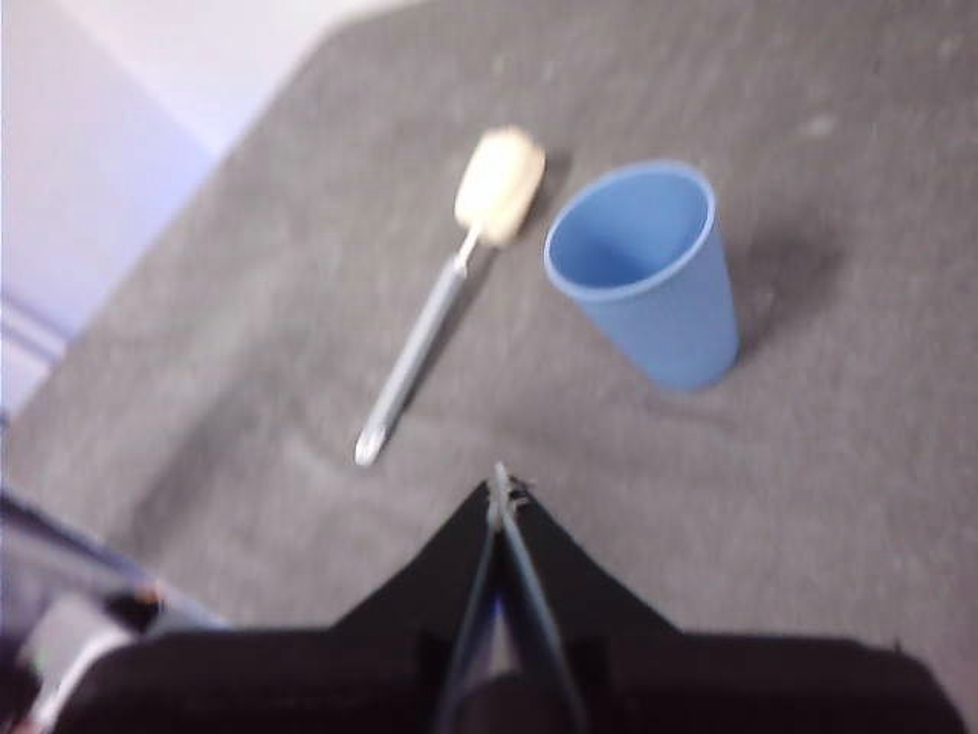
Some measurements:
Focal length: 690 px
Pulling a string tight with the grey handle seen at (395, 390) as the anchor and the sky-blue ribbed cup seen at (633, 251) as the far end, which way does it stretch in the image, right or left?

right

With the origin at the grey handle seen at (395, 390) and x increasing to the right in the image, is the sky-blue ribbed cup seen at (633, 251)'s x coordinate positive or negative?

positive

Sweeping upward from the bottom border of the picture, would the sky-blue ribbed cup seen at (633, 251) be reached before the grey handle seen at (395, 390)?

no

